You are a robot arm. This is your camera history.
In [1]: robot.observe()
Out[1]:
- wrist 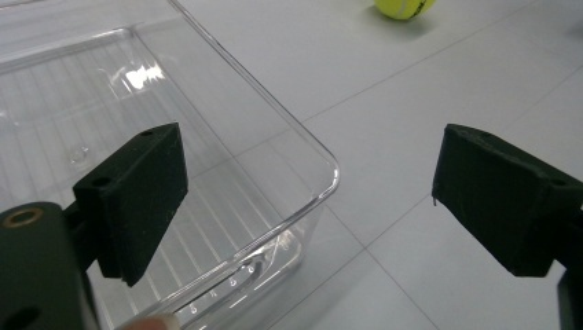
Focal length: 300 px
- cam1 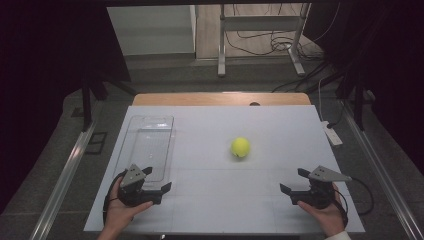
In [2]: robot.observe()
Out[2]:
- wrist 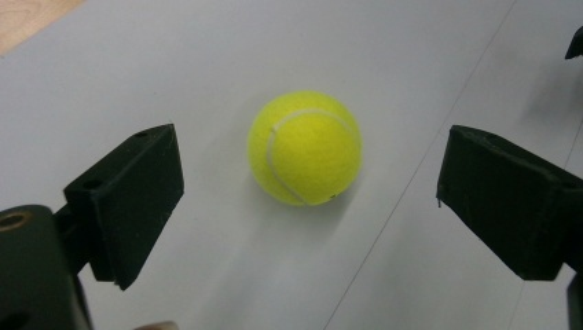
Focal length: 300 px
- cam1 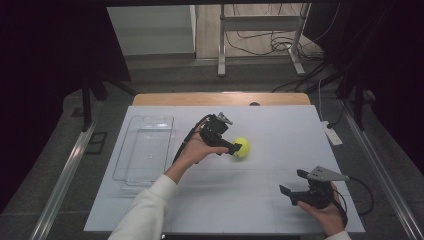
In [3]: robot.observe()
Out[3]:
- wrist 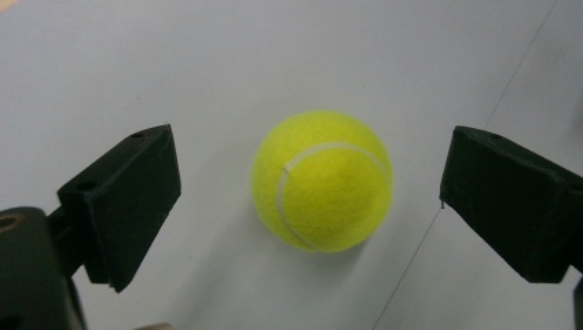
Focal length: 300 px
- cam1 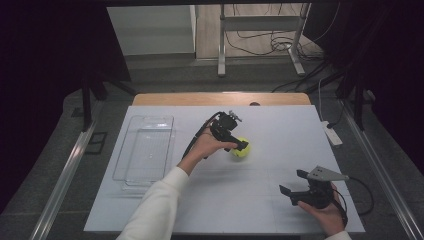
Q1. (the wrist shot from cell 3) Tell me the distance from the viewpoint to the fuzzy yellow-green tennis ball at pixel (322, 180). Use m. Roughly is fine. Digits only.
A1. 0.11

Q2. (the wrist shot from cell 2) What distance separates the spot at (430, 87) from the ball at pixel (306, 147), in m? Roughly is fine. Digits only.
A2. 0.16

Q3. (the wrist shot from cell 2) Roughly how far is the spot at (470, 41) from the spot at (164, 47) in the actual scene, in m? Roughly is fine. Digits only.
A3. 0.27

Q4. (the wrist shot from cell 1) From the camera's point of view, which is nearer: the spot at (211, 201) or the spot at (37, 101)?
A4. spot at (211, 201)

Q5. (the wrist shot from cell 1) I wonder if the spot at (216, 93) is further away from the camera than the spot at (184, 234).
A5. Yes.

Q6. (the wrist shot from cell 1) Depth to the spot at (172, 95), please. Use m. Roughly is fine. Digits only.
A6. 0.22

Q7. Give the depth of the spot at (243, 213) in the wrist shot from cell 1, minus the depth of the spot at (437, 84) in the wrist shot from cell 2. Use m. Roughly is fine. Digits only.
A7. -0.09

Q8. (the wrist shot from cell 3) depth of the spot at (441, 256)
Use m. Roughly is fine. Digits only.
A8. 0.17

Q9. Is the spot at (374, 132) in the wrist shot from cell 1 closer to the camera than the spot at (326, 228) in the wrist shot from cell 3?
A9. No.

